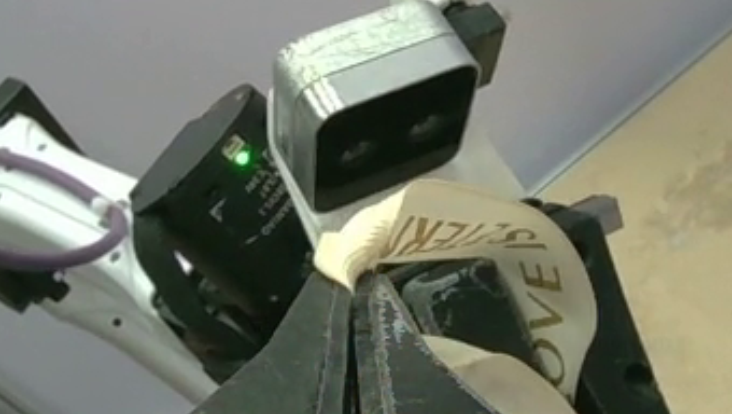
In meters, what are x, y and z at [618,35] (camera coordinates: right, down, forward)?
(0.247, -0.167, 0.909)

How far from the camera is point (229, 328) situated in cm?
31.4

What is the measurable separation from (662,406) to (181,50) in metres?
0.614

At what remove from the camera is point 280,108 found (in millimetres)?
224

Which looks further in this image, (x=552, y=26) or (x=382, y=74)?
(x=552, y=26)

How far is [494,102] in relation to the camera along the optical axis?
0.895 meters

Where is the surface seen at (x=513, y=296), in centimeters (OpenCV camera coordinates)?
(3.4, 2.0, 21.6)

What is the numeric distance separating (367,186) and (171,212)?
71mm

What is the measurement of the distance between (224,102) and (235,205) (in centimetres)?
3.5

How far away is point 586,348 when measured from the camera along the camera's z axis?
0.716ft

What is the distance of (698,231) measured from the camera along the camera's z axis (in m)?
0.748

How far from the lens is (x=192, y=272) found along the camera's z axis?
1.011 ft

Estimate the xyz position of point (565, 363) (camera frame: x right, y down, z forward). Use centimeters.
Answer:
(4.6, 3.6, 21.6)

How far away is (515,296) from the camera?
21.6 cm

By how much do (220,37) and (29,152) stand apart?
321 mm

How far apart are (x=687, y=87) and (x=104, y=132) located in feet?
1.734

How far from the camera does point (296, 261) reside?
290mm

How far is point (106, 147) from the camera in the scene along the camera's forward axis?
0.781m
